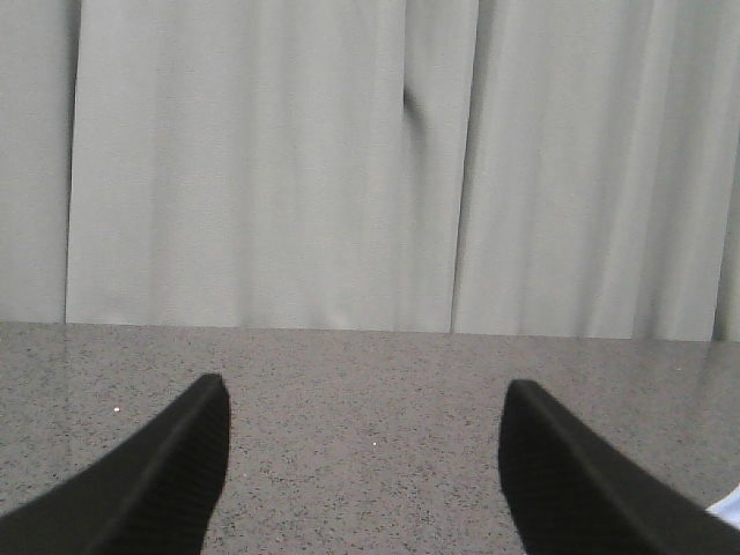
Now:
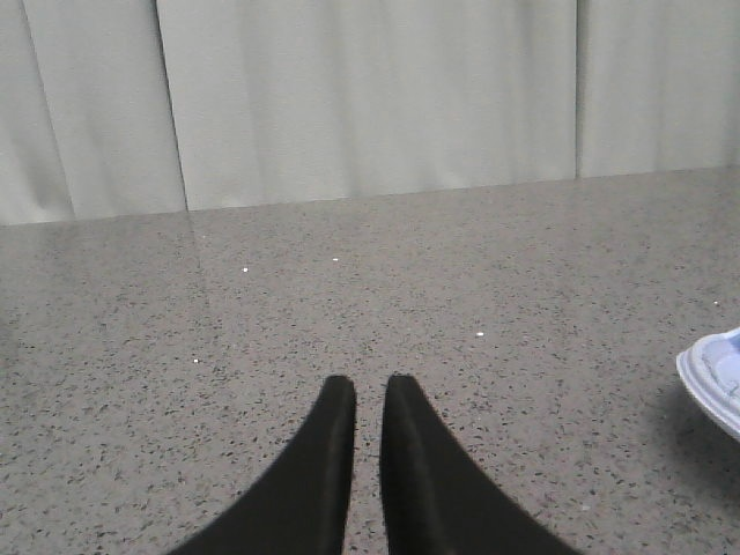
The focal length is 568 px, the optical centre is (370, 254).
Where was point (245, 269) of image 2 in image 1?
[117, 409]
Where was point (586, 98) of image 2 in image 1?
[464, 263]
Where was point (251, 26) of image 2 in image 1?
[167, 160]
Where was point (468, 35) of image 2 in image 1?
[368, 198]
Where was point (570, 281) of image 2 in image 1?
[430, 456]
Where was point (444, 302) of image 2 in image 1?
[313, 471]
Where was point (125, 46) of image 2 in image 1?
[32, 158]
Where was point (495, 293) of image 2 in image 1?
[362, 463]
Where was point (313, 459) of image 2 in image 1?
on the gripper
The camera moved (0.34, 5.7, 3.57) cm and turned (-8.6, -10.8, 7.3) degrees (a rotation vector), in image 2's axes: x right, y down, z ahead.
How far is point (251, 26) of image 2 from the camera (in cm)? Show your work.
In image 1: (167, 160)
Lens distortion: small
Corrected for the turn = (167, 160) rotated by (8.6, 10.8, -7.3) degrees = (261, 96)
Parallax in y = 96 - 26 = 70 px
Pixels from centre = 96 - 254 = -158 px
Depth = (focal length · move down - pixels from centre · move ahead) / parallax = (568 · 5.7 - (-158) · 3.57) / 70 = (3237.6 - (-564.06)) / 70 = 3801.66 / 70 = 54.3 cm
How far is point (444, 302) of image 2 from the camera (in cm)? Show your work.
In image 1: (313, 471)
Lens distortion: small
Corrected for the turn = (313, 471) rotated by (8.6, 10.8, -7.3) degrees = (442, 377)
Parallax in y = 377 - 302 = 75 px
Pixels from centre = 377 - 254 = 123 px
Depth = (focal length · move down - pixels from centre · move ahead) / parallax = (568 · 5.7 - 123 · 3.57) / 75 = (3237.6 - 439.11) / 75 = 2798.49 / 75 = 37.3 cm
